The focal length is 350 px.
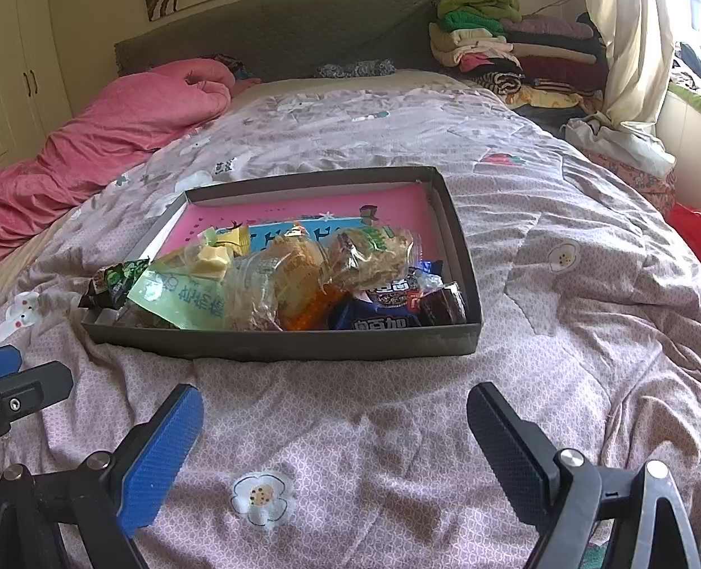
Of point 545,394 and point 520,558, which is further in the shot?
point 545,394

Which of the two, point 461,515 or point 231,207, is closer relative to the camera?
point 461,515

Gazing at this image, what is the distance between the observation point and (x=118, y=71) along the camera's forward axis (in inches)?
66.62

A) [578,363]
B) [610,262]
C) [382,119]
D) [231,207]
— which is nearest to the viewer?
[578,363]

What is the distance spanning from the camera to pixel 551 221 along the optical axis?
0.293 metres

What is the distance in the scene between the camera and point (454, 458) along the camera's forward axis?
15.6cm

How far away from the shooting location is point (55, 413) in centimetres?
17.6

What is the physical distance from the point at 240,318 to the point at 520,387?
17.7 cm

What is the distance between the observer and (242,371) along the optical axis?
21.1cm

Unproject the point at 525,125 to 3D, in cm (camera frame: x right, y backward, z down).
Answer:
(40.0, -65.1, -36.0)

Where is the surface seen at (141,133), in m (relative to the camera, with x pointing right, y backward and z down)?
(-0.514, -0.685, -0.379)

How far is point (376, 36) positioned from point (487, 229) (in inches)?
74.86

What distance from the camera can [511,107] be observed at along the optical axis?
131.6cm

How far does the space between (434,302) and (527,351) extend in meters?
0.072

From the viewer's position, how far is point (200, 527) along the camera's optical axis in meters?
0.137

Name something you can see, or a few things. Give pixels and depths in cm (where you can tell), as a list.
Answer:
- shallow dark box [285,347]: 20.4 cm
- blue pack [380,315]: 20.6 cm
- dark green-printed pack [113,281]: 22.2 cm
- pale green bag [179,297]: 22.9 cm
- pink duvet [105,143]: 60.9 cm
- red bag [699,234]

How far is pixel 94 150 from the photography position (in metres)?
0.589

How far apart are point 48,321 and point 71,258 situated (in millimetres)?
88
